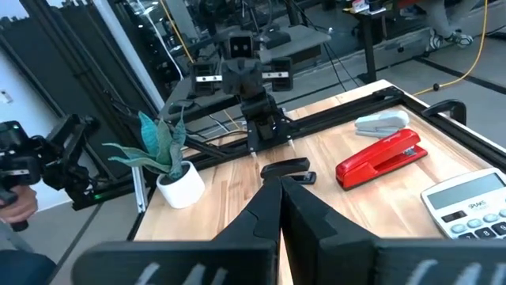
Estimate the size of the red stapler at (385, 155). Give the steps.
Real span ~ 17.0 cm
Edge pixels: (336, 179), (420, 139)
Apparent span = sqrt((420 - 336)**2 + (179 - 139)**2) = 93 px
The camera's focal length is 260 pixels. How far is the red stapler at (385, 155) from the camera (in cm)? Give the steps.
Distance = focal length * real span / apparent span = 260 * 17.0 / 93 = 47.5 cm
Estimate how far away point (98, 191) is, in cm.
79.4
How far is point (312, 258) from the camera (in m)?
0.062
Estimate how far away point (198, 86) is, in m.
0.483
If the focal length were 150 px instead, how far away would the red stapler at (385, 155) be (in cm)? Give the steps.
Distance = focal length * real span / apparent span = 150 * 17.0 / 93 = 27.4 cm
